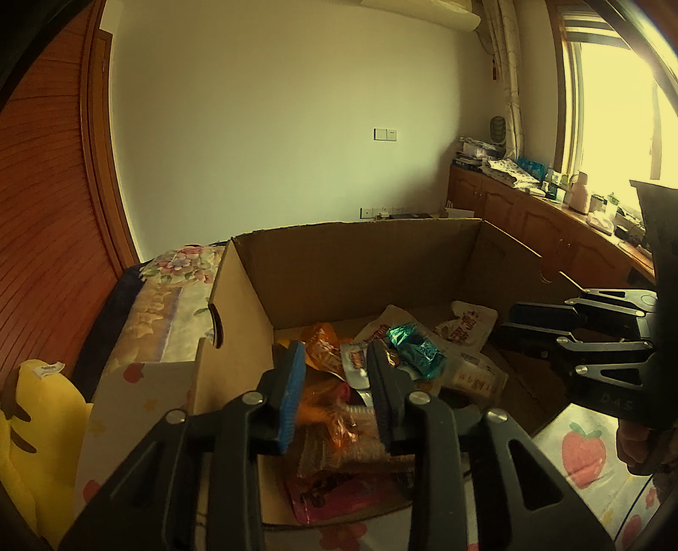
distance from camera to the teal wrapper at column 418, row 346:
9.6 in
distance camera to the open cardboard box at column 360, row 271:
11.2 in
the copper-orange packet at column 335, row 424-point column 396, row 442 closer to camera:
point column 396, row 442
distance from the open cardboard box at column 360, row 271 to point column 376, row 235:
1.8 in
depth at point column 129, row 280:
27.5 in
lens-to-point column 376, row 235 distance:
10.5 in
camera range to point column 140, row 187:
53.4 in
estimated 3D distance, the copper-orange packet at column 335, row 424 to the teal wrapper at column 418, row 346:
5.0 in
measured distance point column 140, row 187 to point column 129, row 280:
44.6 in
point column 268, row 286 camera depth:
10.6 in
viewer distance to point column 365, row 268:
11.2 in
